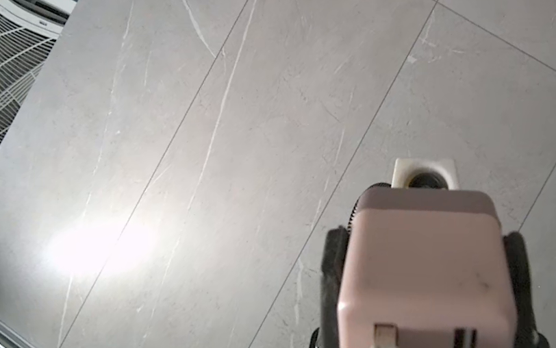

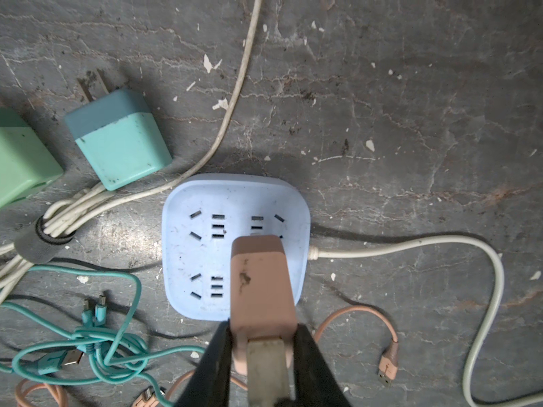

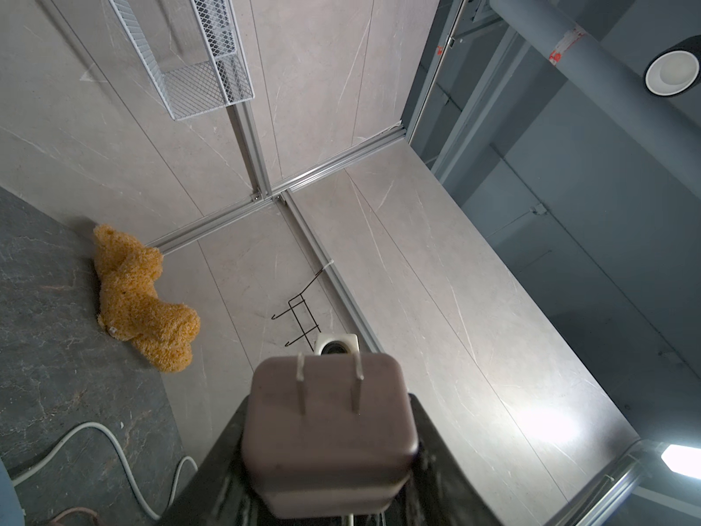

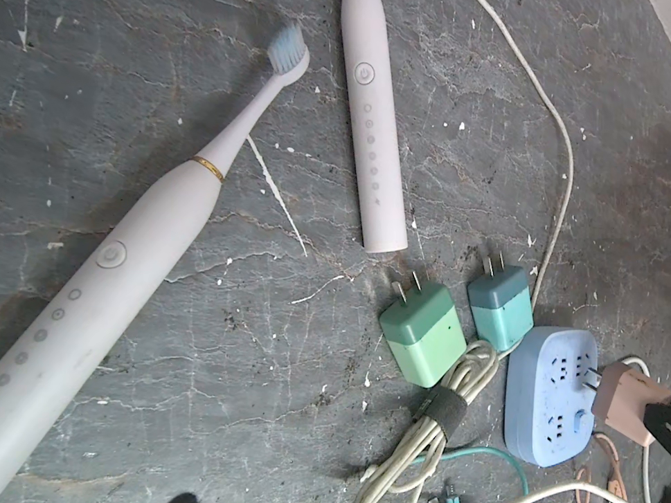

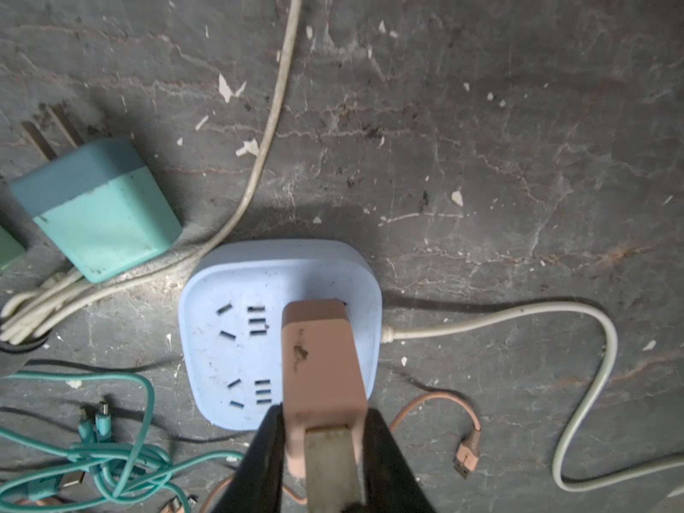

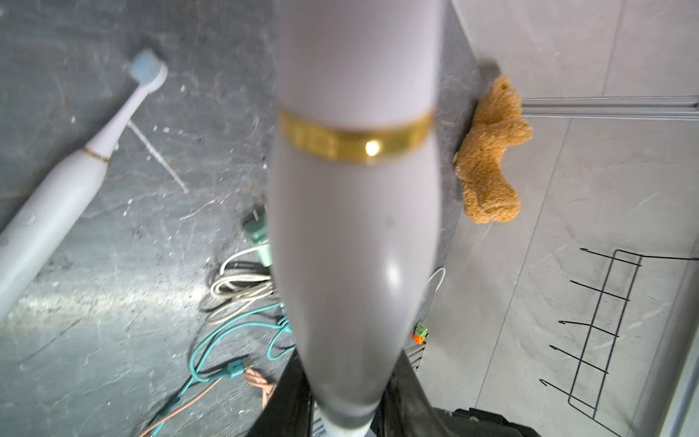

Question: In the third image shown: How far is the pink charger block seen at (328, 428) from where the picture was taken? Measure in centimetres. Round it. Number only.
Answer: 7

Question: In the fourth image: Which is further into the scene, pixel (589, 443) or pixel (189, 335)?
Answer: pixel (589, 443)

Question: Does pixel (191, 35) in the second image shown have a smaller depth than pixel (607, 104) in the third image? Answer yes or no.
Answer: yes

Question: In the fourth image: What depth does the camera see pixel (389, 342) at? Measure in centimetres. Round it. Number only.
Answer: 27

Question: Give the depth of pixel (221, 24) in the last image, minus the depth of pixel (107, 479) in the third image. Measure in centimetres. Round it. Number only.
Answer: -18

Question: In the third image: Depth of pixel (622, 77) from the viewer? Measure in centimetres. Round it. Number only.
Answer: 139

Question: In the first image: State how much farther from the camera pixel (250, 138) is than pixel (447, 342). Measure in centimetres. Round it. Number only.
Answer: 60

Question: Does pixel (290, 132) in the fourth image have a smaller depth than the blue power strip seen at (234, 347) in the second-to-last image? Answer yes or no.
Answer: no

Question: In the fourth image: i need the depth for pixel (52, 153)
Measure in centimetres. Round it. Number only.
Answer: 20

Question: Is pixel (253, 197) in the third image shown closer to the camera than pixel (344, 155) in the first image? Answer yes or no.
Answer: no

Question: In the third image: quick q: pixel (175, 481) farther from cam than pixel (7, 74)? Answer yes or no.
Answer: yes

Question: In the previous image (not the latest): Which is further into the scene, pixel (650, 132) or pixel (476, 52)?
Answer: pixel (650, 132)

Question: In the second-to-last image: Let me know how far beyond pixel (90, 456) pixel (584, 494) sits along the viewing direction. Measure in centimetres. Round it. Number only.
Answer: 15

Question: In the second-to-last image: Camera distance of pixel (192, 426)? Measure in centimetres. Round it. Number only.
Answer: 19

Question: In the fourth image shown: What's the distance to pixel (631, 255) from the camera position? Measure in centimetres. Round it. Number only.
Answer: 46

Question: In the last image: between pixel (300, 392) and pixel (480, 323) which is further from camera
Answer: pixel (480, 323)

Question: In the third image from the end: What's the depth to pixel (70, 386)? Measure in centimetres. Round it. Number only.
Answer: 18

